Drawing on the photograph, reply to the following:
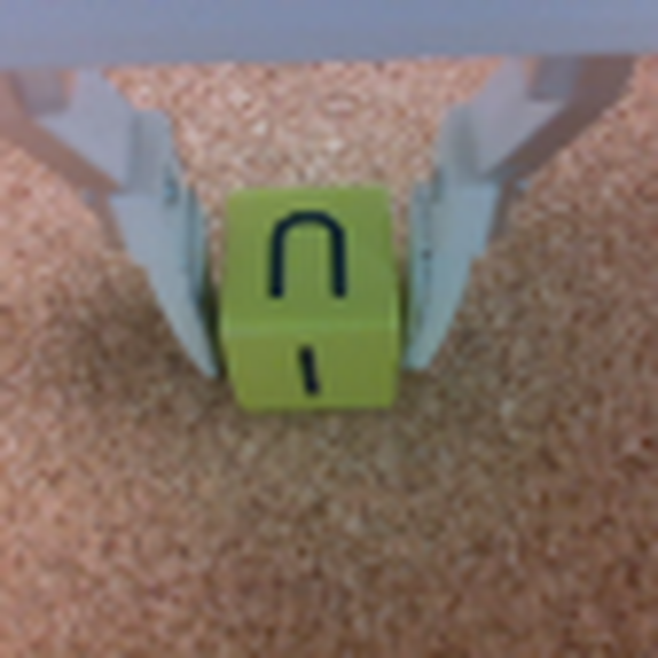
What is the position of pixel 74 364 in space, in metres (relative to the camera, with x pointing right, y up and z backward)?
(-0.060, -0.008, -0.188)

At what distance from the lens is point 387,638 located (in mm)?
156

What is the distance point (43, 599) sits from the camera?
162 millimetres

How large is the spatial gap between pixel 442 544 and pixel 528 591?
1.8cm

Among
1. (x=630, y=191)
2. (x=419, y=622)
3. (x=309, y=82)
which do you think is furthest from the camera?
(x=309, y=82)

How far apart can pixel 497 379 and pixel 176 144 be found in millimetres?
107

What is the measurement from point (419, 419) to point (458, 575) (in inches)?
1.33

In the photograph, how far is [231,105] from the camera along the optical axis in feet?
0.749

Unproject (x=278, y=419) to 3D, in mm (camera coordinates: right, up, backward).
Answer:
(-13, -19, -180)

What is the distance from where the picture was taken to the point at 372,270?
164mm

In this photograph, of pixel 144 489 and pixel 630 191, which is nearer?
pixel 144 489

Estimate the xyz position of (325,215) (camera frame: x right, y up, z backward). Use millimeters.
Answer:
(-2, 24, -171)

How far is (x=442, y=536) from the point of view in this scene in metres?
0.165

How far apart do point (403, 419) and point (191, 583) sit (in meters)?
0.055

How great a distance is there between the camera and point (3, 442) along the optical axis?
7.06 inches

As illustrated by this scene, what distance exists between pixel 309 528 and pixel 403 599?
2.3 cm

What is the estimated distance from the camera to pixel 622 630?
0.510 ft

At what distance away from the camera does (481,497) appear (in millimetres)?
169

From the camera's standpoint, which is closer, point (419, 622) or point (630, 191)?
point (419, 622)

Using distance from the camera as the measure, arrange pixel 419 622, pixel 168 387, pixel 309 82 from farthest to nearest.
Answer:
pixel 309 82 > pixel 168 387 > pixel 419 622

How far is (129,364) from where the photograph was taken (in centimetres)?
18.8

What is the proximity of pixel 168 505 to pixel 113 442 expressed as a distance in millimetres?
19
